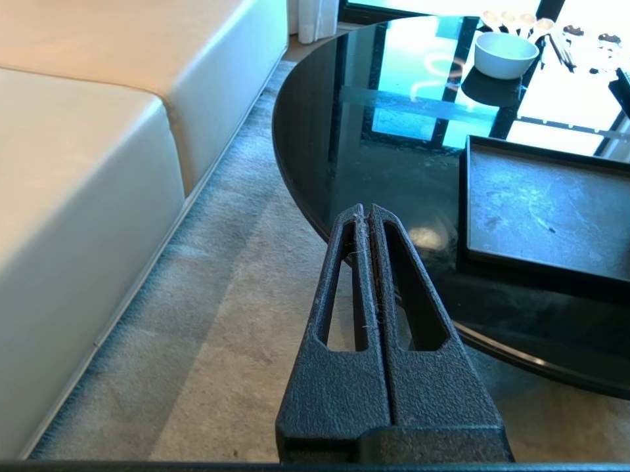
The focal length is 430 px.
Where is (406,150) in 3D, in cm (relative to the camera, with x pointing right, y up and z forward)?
(13.8, 12.8, 65.1)

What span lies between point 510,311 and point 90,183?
57.4cm

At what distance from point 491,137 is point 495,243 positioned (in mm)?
254

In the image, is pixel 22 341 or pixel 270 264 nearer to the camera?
pixel 22 341

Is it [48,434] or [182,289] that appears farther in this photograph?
[182,289]

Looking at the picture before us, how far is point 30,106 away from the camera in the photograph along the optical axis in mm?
725

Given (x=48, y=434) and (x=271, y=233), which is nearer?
(x=48, y=434)

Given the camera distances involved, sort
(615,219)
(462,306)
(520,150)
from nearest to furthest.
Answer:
(462,306) → (615,219) → (520,150)

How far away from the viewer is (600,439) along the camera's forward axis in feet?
2.56

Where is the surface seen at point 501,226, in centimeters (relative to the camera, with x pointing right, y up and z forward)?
(23.3, 1.2, 53.3)

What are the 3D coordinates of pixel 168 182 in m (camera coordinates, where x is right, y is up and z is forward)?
(-0.293, 0.106, 0.876)

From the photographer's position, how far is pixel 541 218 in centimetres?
54.4

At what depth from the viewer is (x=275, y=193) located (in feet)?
4.03

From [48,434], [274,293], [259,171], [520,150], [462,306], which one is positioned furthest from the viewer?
[259,171]

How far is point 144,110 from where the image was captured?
75.9 centimetres

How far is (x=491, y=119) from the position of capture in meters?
0.73

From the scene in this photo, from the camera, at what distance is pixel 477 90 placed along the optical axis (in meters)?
0.79

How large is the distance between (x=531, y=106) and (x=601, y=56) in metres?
0.33

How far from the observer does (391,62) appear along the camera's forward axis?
853mm

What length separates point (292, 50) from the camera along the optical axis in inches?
83.47

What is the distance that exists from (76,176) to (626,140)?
856 mm

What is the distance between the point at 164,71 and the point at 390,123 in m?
0.46

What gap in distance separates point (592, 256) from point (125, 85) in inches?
31.59
